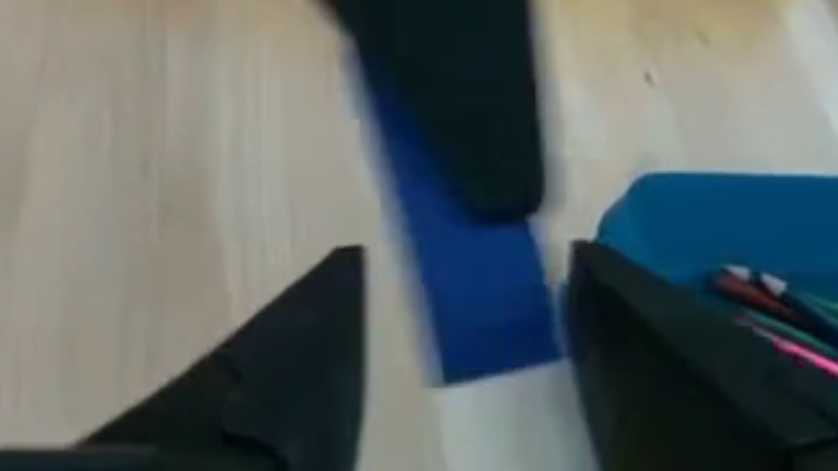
- the blue eraser at <464, 285> observed depth (meters): 0.110
